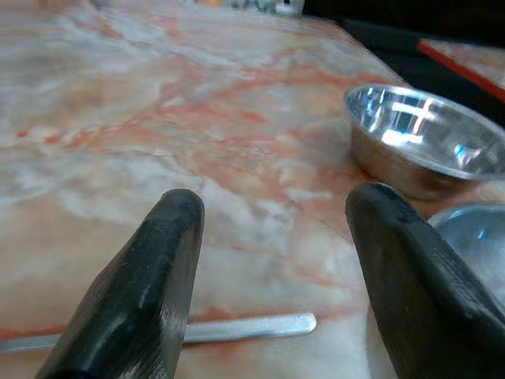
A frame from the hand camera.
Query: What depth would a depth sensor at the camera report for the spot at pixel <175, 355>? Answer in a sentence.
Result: It's about 70 millimetres away.
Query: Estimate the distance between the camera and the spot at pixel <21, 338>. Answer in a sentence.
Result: The depth is 134 millimetres.
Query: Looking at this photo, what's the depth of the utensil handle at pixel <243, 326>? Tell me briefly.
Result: 154 millimetres from the camera.
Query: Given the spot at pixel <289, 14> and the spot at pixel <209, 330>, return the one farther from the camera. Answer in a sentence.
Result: It would be the spot at pixel <289, 14>.
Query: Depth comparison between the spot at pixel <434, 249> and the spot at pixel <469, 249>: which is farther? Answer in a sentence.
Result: The spot at pixel <469, 249> is deeper.
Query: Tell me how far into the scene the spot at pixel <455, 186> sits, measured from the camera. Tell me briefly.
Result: 229 millimetres from the camera.
